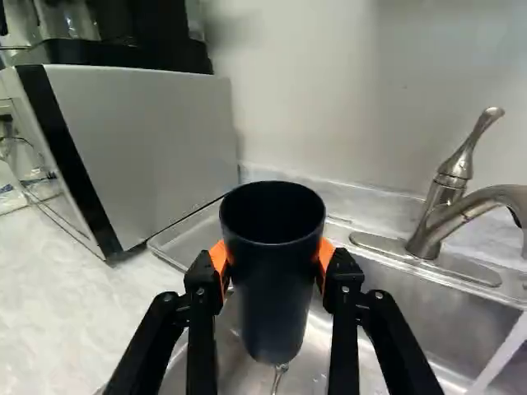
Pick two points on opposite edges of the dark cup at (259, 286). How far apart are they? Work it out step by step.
Real span ≈ 15.8 cm
Edge pixels: (248, 351), (278, 181)
Span in pixels = √((278 − 248)² + (351 − 181)²) = 173 px
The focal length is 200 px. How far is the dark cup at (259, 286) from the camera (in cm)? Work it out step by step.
Distance = focal length × real span / span in pixels = 200 × 15.8 / 173 = 18.3 cm
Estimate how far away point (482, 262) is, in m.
0.372
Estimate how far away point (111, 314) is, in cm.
29.1
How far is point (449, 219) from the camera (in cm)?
29.5
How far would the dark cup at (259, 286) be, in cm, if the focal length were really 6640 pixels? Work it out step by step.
Distance = focal length × real span / span in pixels = 6640 × 15.8 / 173 = 606.4 cm
